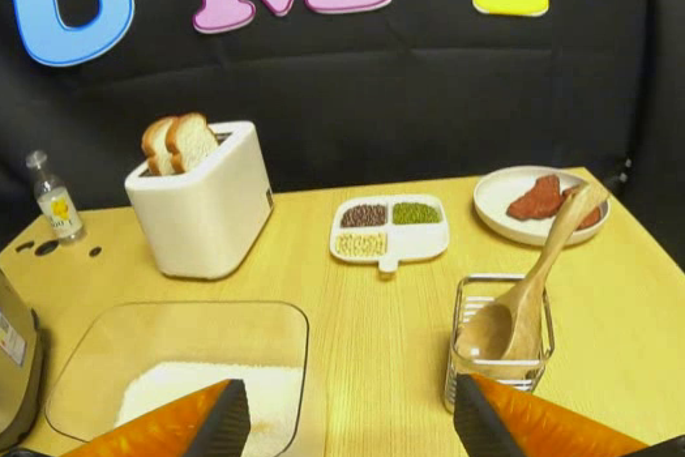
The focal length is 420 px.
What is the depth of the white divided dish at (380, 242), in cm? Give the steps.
Real span ~ 17.3 cm
Edge pixels: (329, 234), (449, 234)
Apparent span = 449 - 329 = 120 px
Distance = focal length * real span / apparent span = 420 * 17.3 / 120 = 60.5 cm
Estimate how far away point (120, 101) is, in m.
0.757
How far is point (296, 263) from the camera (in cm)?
56.9
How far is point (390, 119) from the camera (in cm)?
82.3
